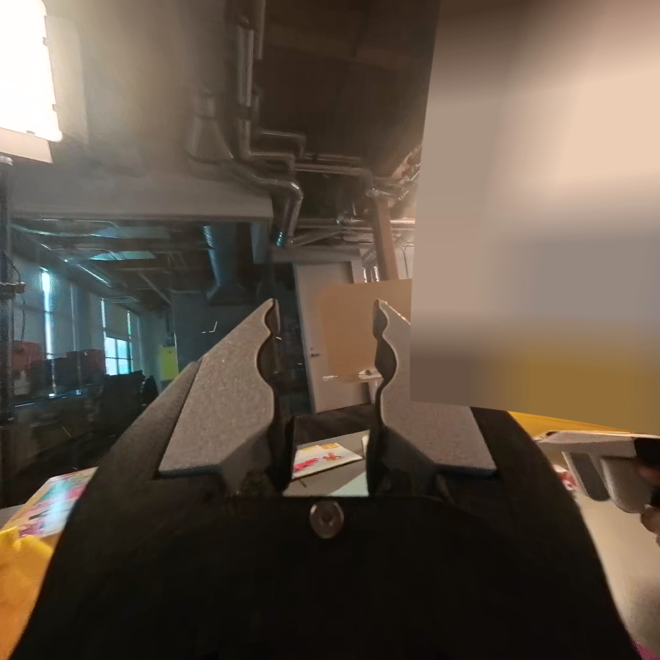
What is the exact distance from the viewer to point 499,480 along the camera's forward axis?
6.0 centimetres

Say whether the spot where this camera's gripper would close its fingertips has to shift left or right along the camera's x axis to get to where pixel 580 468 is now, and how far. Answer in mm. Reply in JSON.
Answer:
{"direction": "right", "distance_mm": 231}

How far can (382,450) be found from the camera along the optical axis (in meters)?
0.074

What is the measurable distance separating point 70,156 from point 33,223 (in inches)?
42.02

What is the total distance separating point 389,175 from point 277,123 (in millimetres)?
1324

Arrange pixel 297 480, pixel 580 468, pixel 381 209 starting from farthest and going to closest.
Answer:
pixel 381 209
pixel 297 480
pixel 580 468

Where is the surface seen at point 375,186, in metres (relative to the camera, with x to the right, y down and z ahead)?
(0.510, -1.602, 3.099)

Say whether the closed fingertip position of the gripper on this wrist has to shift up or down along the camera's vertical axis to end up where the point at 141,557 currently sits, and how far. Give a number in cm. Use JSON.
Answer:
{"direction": "down", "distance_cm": 5.3}

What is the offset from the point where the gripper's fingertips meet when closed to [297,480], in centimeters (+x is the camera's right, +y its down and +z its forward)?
(-5.7, 27.9, 33.4)

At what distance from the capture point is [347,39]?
1982 mm

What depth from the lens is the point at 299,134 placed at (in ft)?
8.860

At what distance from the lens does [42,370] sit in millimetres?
3190

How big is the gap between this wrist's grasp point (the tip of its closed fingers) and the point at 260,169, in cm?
326.1

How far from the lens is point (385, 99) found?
248.5cm

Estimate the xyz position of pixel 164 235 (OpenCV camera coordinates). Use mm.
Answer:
(-2114, -1205, 3536)

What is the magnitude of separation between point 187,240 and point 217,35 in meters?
2.907

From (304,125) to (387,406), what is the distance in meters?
3.291

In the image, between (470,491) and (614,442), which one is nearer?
(470,491)

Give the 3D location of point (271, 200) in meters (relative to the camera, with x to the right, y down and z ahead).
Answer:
(-0.630, -1.396, 2.994)

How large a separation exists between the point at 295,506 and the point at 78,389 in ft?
16.281

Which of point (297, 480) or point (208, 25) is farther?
point (208, 25)

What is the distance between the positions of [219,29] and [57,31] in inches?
60.85

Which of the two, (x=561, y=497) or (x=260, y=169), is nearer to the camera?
(x=561, y=497)

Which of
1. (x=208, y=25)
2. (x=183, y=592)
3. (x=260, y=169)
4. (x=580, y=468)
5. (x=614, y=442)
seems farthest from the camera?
(x=260, y=169)

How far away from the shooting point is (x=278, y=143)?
2847mm

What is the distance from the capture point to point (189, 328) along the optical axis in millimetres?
4861

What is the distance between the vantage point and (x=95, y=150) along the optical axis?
2.317 meters
